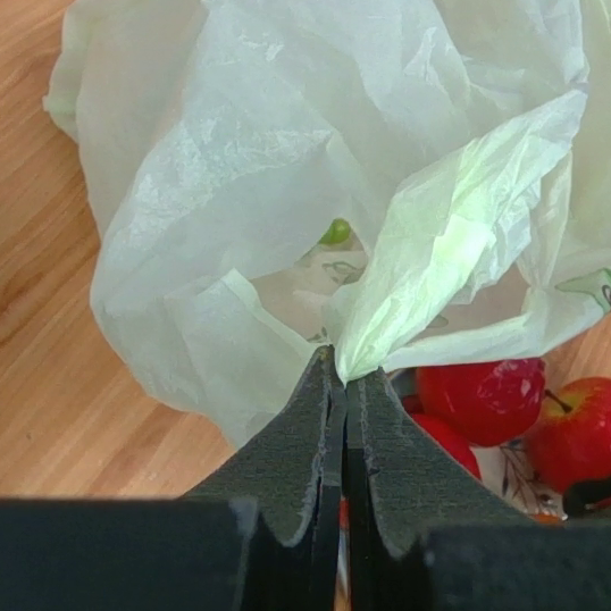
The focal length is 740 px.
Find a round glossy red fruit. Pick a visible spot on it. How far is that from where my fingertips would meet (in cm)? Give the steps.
Where the fingertips would meet: at (346, 370), depth ≈ 14.9 cm
Round glossy red fruit: at (483, 395), depth ≈ 41.4 cm
Ahead = object depth − fingertip depth = 41.4 − 14.9 = 26.5 cm
Right of the fingertips ≈ 7.6 cm
Down from the fingertips ≈ 4.8 cm
Total distance = √(ahead² + right² + down²) = √(26.5² + 7.6² + 4.8²) = 28.0 cm
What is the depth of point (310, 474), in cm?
8.6
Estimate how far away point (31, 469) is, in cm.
35.7
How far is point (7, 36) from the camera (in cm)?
41.5
